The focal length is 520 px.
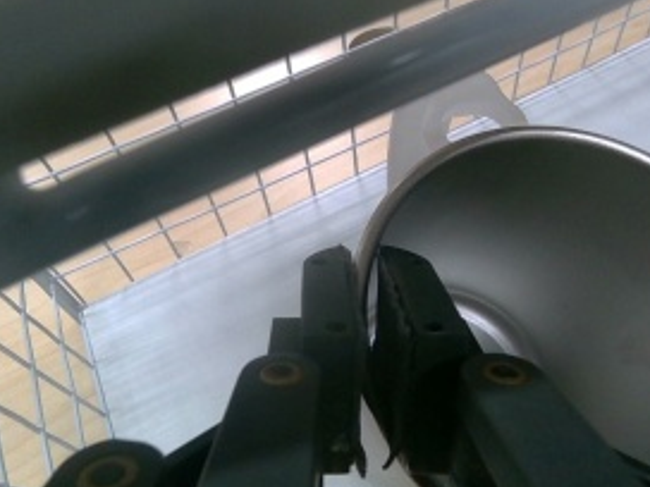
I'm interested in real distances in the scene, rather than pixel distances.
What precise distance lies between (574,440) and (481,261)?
0.387 ft

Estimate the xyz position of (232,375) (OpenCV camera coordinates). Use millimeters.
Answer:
(-38, 55, 214)

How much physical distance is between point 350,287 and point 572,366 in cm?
10.8

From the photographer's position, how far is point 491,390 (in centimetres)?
6.8

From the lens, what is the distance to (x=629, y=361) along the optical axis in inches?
5.91

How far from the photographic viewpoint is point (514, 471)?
0.183ft

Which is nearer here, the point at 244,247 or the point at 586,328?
the point at 586,328

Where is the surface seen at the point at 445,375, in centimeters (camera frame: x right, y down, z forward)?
(1.8, 2.0, 7.8)

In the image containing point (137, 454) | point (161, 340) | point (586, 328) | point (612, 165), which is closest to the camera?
point (137, 454)

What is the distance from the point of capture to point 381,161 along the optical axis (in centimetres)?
28.9

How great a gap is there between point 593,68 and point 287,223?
0.658 feet

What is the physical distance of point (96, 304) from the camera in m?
0.244

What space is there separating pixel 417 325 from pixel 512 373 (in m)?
0.016

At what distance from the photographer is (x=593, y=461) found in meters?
0.055

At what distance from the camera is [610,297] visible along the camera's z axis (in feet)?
0.517

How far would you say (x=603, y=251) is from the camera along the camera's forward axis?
0.509ft

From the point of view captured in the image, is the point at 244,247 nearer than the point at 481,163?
No

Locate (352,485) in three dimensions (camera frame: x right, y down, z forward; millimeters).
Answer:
(10, 87, 184)

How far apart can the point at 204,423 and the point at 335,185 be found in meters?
0.134

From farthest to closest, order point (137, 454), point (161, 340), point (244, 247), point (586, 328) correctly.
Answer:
point (244, 247) → point (161, 340) → point (586, 328) → point (137, 454)

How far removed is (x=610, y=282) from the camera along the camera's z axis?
0.157 meters

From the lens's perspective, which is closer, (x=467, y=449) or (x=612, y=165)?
(x=467, y=449)

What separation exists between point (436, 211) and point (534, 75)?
0.669ft
